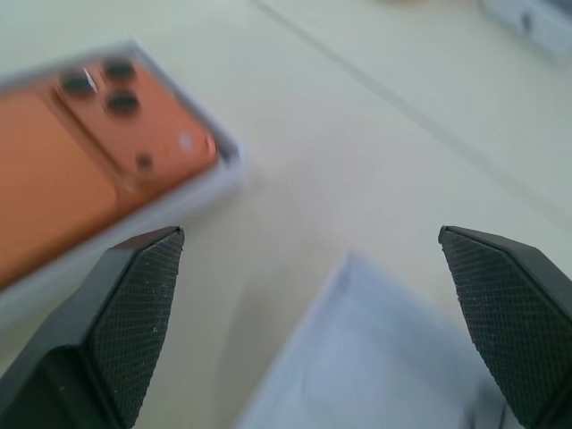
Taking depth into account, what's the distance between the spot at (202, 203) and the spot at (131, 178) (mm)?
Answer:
33
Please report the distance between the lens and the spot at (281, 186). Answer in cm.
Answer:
18.5
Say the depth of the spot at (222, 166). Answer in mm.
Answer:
166
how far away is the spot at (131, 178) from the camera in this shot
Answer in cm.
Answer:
14.7
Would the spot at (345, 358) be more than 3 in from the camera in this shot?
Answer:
Yep.
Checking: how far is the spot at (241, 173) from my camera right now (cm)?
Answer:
18.1
